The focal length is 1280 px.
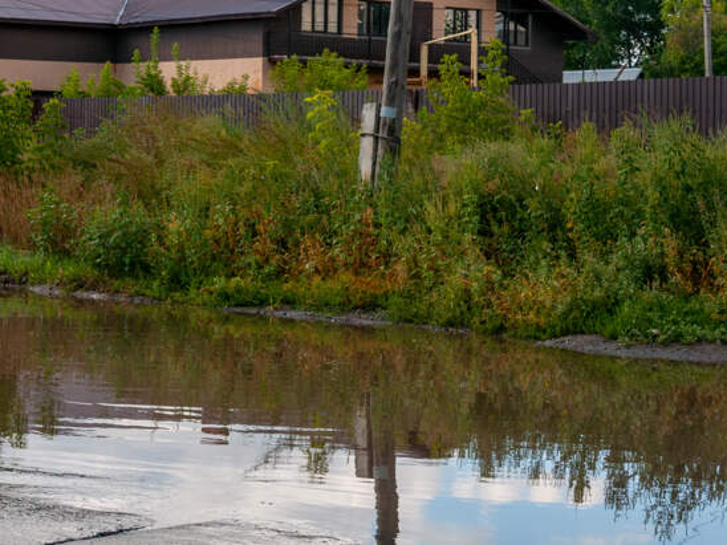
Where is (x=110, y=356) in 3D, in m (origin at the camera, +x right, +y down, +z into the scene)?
(-2.17, 0.72, 11.02)

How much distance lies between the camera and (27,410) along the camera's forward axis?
8435 mm

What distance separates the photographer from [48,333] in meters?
12.5

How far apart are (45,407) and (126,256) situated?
7718mm

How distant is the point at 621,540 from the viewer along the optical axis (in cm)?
571

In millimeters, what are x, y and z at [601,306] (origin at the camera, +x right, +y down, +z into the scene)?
(2322, 336, 12425)

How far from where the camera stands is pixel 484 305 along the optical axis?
13.0 meters

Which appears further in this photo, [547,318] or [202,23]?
[202,23]

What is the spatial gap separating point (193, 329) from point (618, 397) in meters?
5.14

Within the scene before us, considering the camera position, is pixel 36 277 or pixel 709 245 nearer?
pixel 709 245

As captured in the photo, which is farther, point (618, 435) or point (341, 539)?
point (618, 435)

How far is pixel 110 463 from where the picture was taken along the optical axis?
6.95 metres

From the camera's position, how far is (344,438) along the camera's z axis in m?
7.73

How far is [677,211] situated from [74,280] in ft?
25.7

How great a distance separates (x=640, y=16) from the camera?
79665 millimetres

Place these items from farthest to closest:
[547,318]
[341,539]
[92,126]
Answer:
1. [92,126]
2. [547,318]
3. [341,539]

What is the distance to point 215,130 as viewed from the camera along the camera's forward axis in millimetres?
18325

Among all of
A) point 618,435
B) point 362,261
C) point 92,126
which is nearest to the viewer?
point 618,435

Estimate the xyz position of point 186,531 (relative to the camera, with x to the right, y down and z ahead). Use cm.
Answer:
(-78, 113, 561)

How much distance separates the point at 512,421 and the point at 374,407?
973mm

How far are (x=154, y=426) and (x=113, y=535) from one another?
2508mm

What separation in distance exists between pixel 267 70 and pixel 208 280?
2842cm

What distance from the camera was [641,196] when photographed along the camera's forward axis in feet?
43.9
